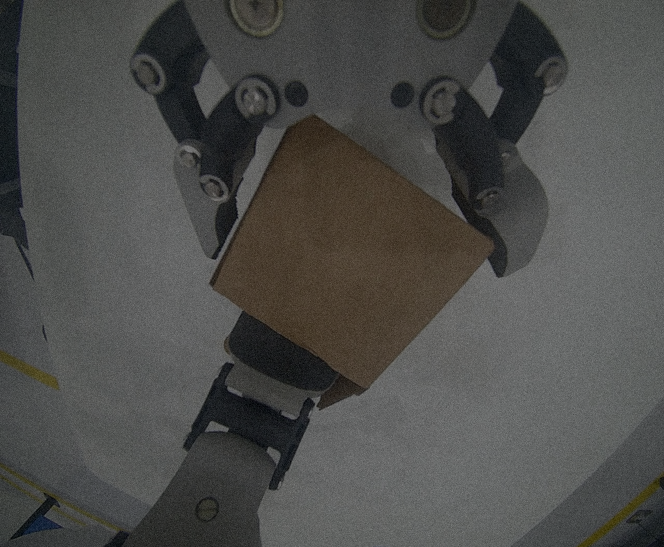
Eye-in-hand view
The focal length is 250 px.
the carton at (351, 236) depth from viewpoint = 3.5 in
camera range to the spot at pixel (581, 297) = 6.4 in
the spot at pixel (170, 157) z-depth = 6.7 in
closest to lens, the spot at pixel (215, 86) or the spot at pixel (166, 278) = the spot at pixel (215, 86)
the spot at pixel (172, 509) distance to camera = 3.1 in
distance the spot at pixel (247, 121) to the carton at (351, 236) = 1.8 in
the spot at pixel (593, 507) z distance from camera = 8.9 in
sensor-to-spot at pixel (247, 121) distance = 2.5 in
